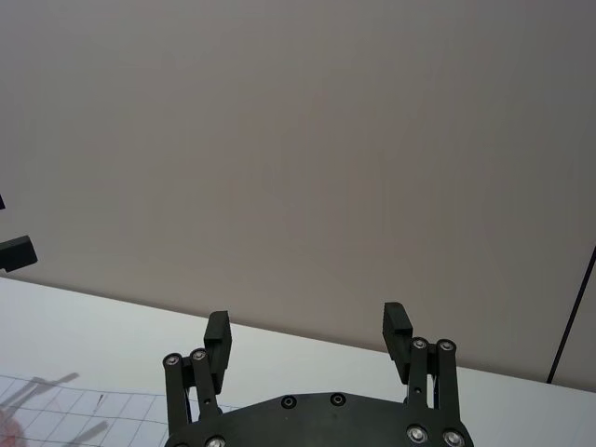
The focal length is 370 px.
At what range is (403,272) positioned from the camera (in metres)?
0.39

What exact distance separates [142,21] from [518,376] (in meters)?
0.55

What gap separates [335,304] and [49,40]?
16.76 inches

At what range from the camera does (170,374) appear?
13.3cm

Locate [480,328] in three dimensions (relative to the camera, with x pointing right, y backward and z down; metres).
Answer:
(0.200, -0.397, 0.114)

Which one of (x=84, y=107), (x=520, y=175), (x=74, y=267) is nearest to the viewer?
(x=520, y=175)

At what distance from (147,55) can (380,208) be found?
28.0 centimetres

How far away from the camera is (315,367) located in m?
0.41

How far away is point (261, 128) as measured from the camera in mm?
367

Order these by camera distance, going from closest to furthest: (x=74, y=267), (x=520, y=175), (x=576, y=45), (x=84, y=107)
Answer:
(x=576, y=45) → (x=520, y=175) → (x=84, y=107) → (x=74, y=267)

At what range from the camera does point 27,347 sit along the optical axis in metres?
0.43

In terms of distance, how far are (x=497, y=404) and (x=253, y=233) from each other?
1.025 feet

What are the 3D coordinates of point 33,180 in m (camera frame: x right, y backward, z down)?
(-0.342, -0.473, -0.057)

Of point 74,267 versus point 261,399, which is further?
point 74,267

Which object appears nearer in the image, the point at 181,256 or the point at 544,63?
the point at 544,63

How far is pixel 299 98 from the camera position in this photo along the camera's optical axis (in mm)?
346

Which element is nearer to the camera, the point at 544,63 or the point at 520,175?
the point at 544,63

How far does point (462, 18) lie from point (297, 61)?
0.14m

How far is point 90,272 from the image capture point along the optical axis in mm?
516

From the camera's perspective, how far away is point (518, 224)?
0.34 metres

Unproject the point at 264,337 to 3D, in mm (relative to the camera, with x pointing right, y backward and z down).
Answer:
(-40, -454, 141)

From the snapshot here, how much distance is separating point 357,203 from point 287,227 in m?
0.08

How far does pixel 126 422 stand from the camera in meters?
0.35
